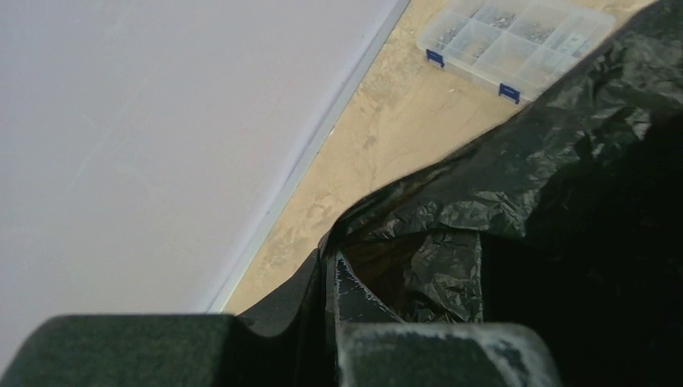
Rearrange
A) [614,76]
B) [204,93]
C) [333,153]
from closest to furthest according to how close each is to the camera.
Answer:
[614,76], [204,93], [333,153]

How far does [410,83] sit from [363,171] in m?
0.155

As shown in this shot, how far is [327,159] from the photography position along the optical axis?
52.2 centimetres

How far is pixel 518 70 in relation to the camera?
1.380 feet

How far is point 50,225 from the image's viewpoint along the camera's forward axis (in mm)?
319

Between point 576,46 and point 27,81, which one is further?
point 576,46

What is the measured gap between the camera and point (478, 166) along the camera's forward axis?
0.132m

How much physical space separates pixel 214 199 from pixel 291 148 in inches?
5.65

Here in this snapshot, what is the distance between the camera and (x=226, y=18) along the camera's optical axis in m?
0.385

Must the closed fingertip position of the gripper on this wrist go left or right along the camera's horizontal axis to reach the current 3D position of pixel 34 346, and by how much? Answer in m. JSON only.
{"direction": "left", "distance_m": 0.021}

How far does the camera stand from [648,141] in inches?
4.80

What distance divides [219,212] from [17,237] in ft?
0.678

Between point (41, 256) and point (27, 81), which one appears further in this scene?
point (41, 256)

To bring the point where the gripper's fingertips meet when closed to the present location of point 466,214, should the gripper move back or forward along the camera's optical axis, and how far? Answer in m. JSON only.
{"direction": "back", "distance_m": 0.022}

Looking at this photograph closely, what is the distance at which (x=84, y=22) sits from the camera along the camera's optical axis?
0.942 feet

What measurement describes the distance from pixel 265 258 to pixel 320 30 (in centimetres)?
34.0

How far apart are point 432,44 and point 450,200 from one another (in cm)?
41.7

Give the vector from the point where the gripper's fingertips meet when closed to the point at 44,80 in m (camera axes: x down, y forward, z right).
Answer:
(-0.119, 0.132, -0.240)

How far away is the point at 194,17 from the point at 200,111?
98 mm

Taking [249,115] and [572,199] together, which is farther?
[249,115]

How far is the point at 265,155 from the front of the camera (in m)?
0.503

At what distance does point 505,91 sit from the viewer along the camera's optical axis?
423 millimetres

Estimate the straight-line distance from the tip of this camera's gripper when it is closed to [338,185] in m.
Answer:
0.352

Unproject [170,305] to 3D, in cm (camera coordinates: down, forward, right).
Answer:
(14.5, 46.1, -23.7)

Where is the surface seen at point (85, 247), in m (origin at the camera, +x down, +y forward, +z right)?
(0.053, 0.350, -0.268)

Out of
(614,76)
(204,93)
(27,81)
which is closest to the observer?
(614,76)

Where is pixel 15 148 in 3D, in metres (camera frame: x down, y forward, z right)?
(-0.039, 0.281, -0.272)
